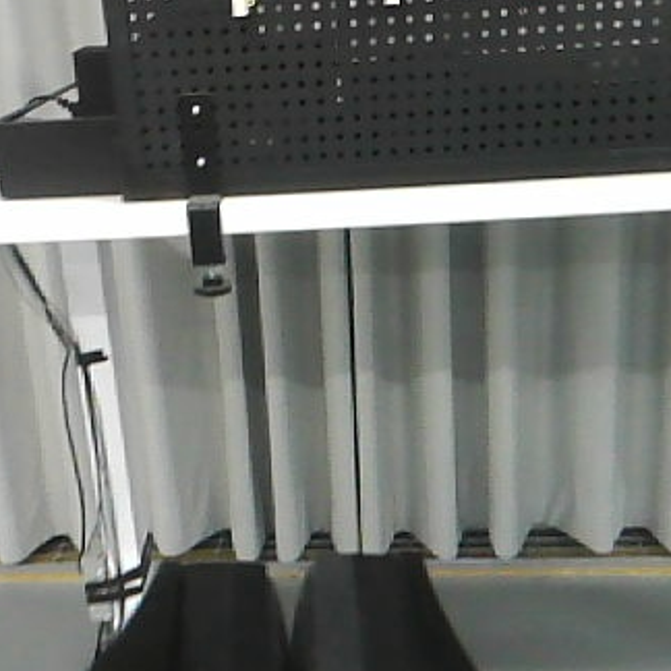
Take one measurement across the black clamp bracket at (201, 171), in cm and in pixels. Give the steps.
Actual size: about 18.3 cm
Edges: (195, 93), (213, 297)
Apparent size = sqrt((213 - 195)^2 + (297 - 93)^2) = 205 px
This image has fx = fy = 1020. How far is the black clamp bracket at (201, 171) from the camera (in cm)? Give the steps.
Depth = focal length * actual size / apparent size = 1020 * 18.3 / 205 = 91.1 cm
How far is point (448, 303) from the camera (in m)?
1.678
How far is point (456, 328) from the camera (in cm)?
171.3
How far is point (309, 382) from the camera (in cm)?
175.5
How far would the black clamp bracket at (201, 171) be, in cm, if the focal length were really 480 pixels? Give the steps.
Depth = focal length * actual size / apparent size = 480 * 18.3 / 205 = 42.8 cm
